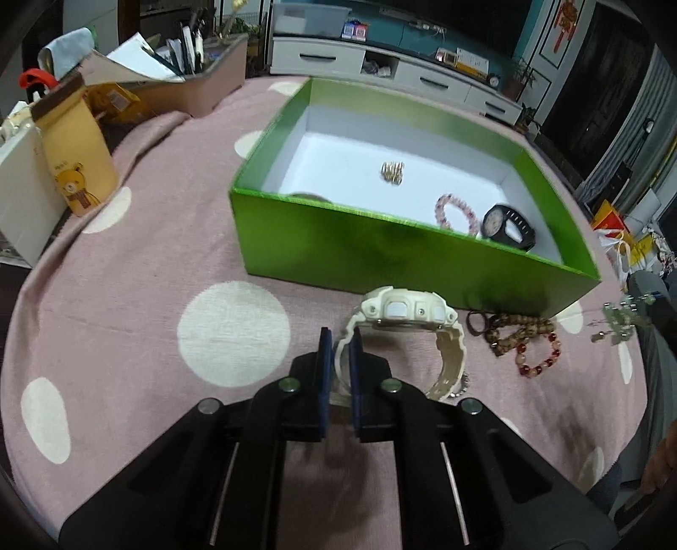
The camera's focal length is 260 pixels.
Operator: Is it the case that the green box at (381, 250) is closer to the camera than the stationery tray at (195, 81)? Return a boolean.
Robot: True
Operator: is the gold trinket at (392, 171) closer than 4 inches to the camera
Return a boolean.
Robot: False
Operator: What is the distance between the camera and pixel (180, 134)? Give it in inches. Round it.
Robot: Somewhere near 10 inches.
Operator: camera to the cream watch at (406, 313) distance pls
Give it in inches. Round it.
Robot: About 4 inches.
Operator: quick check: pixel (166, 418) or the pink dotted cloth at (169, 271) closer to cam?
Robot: Pixel (166, 418) is nearer.
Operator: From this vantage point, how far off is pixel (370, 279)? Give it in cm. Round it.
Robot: 16 centimetres or so.
